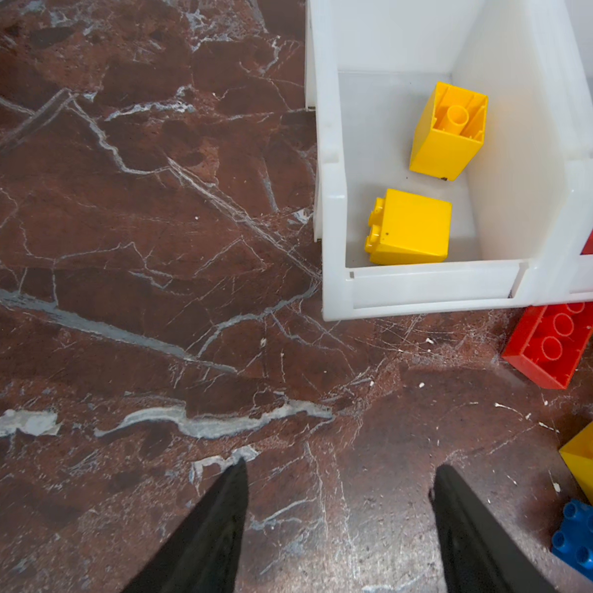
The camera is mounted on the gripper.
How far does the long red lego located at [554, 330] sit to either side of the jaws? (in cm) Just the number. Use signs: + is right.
+13
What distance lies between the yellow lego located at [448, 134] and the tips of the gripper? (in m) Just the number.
0.17
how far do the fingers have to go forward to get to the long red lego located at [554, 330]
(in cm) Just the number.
10
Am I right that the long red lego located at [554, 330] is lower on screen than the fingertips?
no
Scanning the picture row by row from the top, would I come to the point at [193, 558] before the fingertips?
no
